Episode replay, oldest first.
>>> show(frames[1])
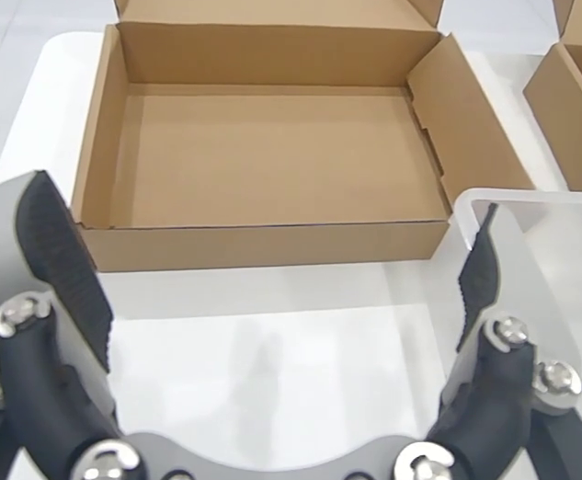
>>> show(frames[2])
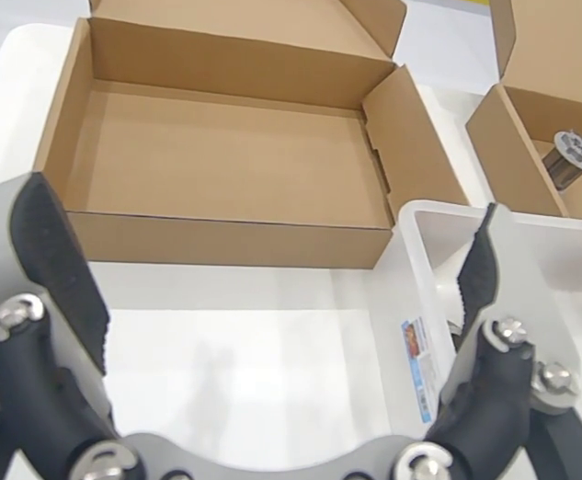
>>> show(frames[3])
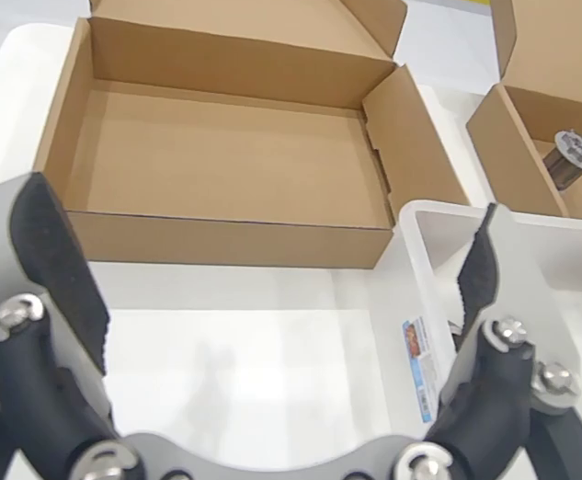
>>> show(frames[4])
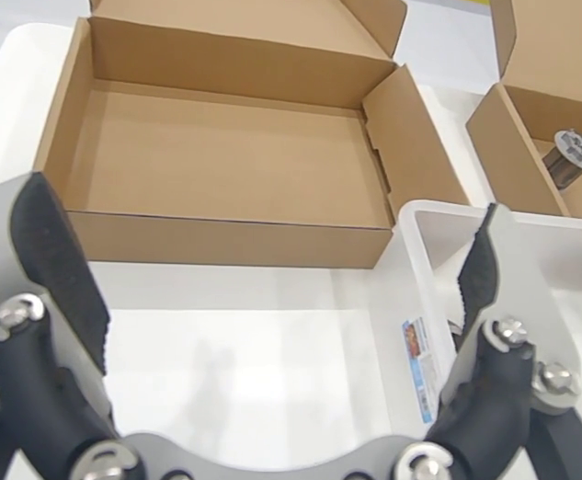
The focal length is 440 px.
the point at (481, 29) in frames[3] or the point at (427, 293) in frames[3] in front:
point at (427, 293) in frames[3]
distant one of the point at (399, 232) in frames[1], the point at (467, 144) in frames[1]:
point at (467, 144) in frames[1]
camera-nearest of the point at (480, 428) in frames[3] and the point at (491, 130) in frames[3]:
point at (480, 428) in frames[3]
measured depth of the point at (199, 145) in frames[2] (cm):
41
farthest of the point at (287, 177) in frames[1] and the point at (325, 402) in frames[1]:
point at (287, 177) in frames[1]
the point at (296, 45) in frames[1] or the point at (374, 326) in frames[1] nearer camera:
point at (374, 326) in frames[1]
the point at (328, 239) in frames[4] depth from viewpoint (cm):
33
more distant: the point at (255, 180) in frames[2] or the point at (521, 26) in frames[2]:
point at (521, 26) in frames[2]
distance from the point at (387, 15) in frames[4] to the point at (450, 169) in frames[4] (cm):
21
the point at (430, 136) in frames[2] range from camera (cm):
40
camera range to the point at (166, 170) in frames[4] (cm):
38
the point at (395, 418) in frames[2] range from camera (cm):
32
